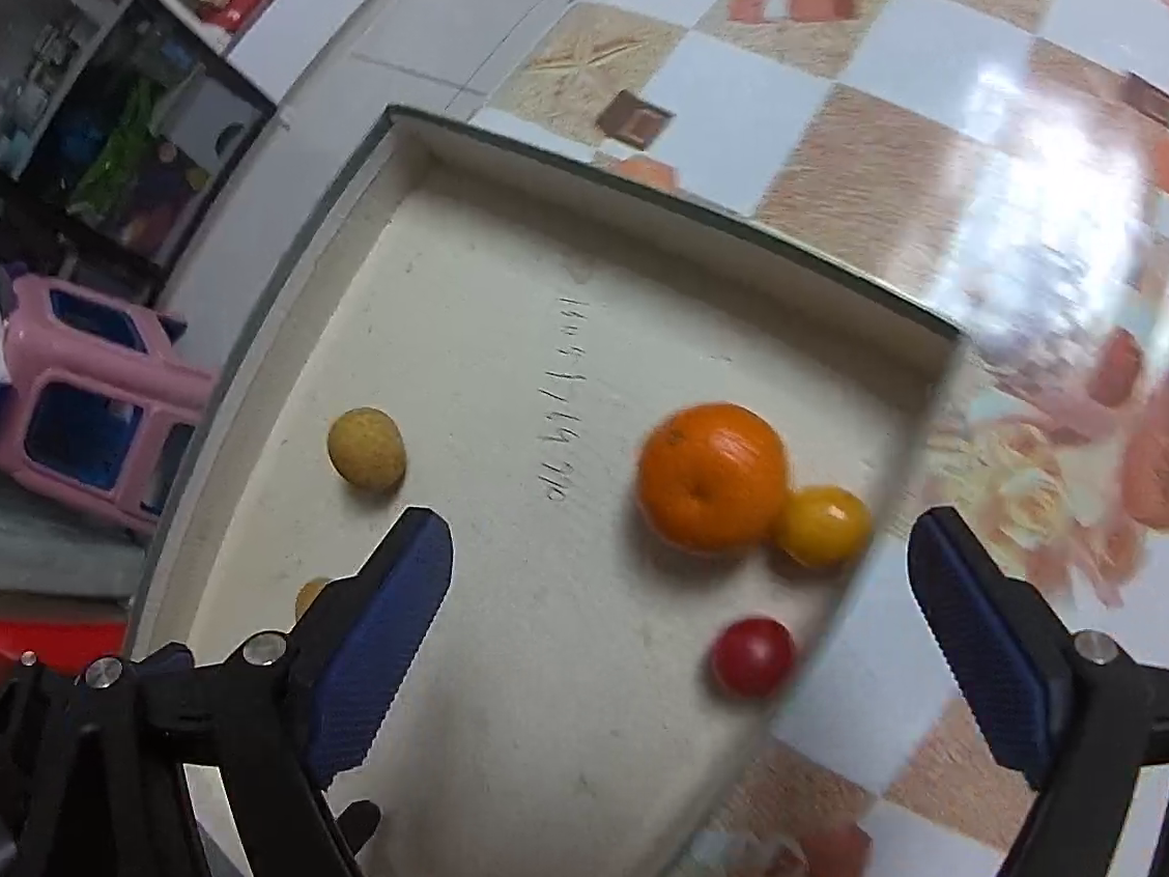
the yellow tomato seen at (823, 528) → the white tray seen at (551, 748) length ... 11 cm.
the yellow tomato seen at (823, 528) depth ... 15 cm.
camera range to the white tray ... 16 cm.
